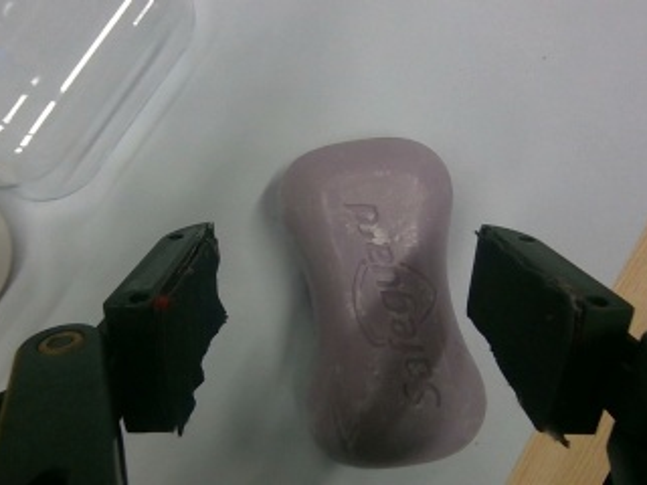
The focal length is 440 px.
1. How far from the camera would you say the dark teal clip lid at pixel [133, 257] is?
There isn't a dark teal clip lid in this view.
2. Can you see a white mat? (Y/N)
Y
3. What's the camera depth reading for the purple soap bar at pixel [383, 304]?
It's 11.5 cm away.
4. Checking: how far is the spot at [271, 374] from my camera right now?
Roughly 14.4 cm from the viewpoint.
